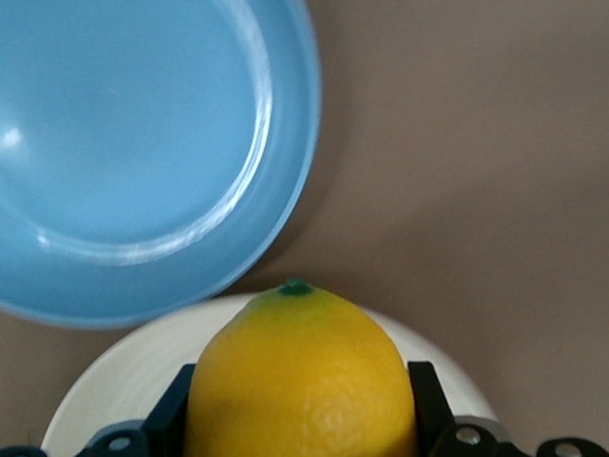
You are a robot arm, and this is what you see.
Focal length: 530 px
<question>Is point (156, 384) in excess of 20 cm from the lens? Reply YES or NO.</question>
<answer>YES</answer>
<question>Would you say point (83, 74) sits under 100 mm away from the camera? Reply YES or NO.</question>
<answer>NO</answer>
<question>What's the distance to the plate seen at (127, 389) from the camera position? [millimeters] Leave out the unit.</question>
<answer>253</answer>
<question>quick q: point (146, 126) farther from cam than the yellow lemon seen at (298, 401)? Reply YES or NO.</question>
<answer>YES</answer>
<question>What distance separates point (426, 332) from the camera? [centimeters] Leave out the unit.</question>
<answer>26</answer>
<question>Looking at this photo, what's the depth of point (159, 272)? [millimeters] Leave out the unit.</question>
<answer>241</answer>
